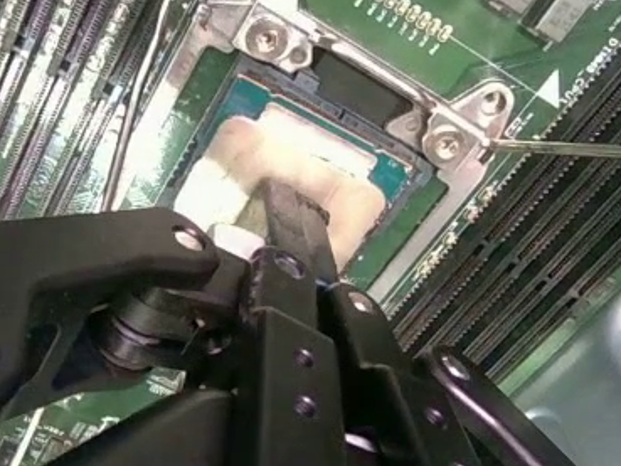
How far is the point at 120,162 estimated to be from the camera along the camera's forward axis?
13.8 centimetres

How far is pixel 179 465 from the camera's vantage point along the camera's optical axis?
0.074 meters

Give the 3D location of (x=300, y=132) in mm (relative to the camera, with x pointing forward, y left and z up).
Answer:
(148, 3, 22)

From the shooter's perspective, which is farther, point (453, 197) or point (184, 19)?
point (453, 197)

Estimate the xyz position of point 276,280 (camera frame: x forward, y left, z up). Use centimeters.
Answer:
(11.9, 0.6, -0.8)

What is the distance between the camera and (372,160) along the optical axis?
0.154 meters

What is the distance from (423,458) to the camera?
89 mm

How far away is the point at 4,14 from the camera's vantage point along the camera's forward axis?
13.5 centimetres

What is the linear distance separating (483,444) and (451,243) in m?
0.066

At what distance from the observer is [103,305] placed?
0.106 m

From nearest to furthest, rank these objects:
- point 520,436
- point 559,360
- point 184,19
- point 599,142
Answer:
1. point 520,436
2. point 184,19
3. point 599,142
4. point 559,360

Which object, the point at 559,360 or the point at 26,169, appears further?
the point at 559,360

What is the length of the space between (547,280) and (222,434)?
0.397 ft

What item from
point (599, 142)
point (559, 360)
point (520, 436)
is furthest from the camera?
point (559, 360)

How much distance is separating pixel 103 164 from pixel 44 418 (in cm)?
8.8

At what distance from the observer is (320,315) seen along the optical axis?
0.130m

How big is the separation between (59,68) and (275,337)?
0.085 m

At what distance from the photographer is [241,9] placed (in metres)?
0.139

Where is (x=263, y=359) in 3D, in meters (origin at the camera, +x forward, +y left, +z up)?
(0.089, 0.006, -0.017)

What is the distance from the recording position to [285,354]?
0.093 meters

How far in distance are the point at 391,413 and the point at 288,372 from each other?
1.9 cm

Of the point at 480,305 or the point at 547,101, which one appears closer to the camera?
the point at 547,101
